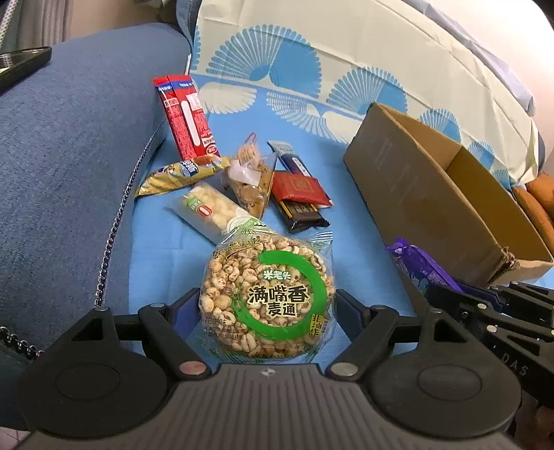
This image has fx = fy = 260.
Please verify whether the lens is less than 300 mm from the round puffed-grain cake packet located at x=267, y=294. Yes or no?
Yes
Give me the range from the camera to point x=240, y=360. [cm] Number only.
12.4
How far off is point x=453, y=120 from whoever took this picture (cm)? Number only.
65.4
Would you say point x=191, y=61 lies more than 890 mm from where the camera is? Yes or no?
No
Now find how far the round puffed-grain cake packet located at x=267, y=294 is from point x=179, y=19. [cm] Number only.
58.7
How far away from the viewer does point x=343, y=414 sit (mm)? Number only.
43
